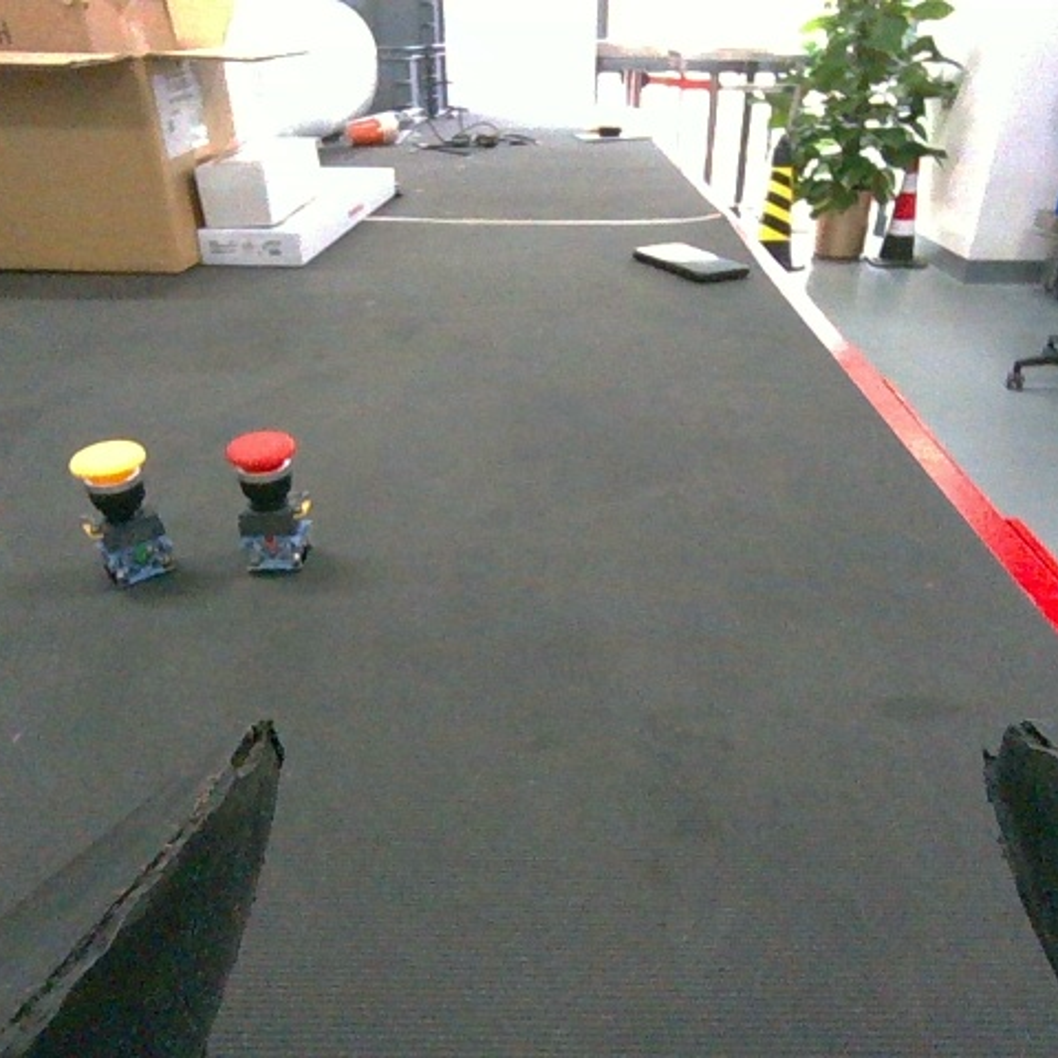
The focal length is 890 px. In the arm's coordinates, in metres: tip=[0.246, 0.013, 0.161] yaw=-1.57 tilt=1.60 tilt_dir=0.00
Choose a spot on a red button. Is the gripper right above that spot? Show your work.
Red button: at (270, 499)
Going straight down, the gripper lands: below the picture
Offset right in the picture ≈ -0.172 m
Offset up in the picture ≈ 0.375 m
Picture right, in the arm's axes = (cos(yaw), sin(yaw)) = (cos(-1.57), sin(-1.57)) = (0.001, -1.000)
Picture up, in the arm's axes = (-sin(yaw), cos(yaw)) = (1.000, 0.001)
Move = offset right × picture right + offset up × picture up = -0.172 × (0.001, -1.000) + 0.375 × (1.000, 0.001) = (0.375, 0.172) m
Target = tip + move = (0.246, 0.013) + (0.375, 0.172) = (0.621, 0.185) m
Length of the move = √(0.375² + 0.172²) = 0.413 m
Lined up (within 0.02 m)? 0.413 ≥ 0.02, so no
